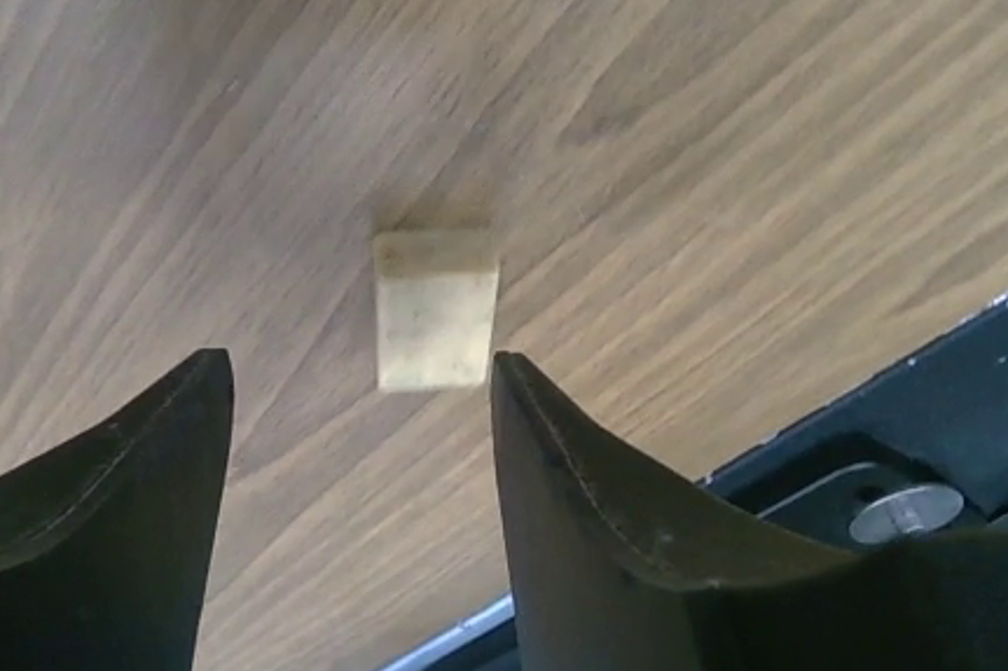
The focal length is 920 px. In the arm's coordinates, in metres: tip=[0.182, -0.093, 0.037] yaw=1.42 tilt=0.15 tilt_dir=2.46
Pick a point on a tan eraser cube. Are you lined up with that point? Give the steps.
Tan eraser cube: at (436, 277)
Going straight down, the gripper lands at: (352, 246)
Offset right in the picture ≈ 0.014 m
Offset up in the picture ≈ 0.003 m
Picture right, in the arm's axes = (cos(yaw), sin(yaw)) = (cos(1.42), sin(1.42)) = (0.150, 0.989)
Picture up, in the arm's axes = (-sin(yaw), cos(yaw)) = (-0.989, 0.150)
Move = offset right × picture right + offset up × picture up = 0.014 × (0.150, 0.989) + 0.003 × (-0.989, 0.150) = (-0.001, 0.014) m
Target = tip + move = (0.182, -0.093) + (-0.001, 0.014) = (0.181, -0.079) m
Length of the move = √((-0.001)² + 0.014²) = 0.014 m
Lined up (within 0.02 m)? 0.014 < 0.02, so yes
